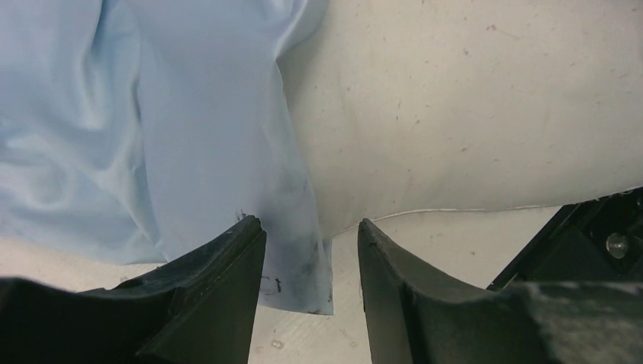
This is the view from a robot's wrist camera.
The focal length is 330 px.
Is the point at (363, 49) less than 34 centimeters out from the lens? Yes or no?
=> Yes.
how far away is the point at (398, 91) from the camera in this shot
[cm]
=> From where the picture was taken, the point at (398, 91) is about 17.4 centimeters away.
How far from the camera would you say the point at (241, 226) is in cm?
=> Relative to the camera, the point at (241, 226) sits at a depth of 12.7 centimeters.
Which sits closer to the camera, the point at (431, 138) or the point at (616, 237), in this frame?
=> Between the point at (431, 138) and the point at (616, 237), the lens is nearest to the point at (431, 138).
